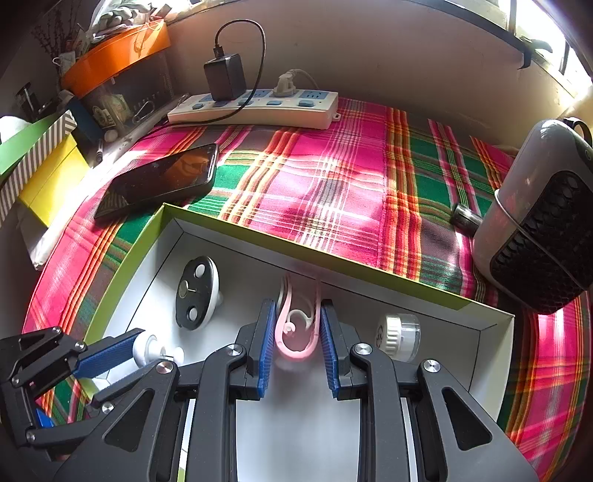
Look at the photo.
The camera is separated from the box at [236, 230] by 12.9cm.
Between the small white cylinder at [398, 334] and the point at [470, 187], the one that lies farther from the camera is the point at [470, 187].
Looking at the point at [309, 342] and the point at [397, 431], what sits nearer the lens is the point at [397, 431].
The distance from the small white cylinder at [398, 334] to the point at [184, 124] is 36.5cm.
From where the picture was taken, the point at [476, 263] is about 13.0cm away.
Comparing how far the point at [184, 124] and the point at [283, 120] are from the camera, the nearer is the point at [283, 120].
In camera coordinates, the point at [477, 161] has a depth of 21.1cm.
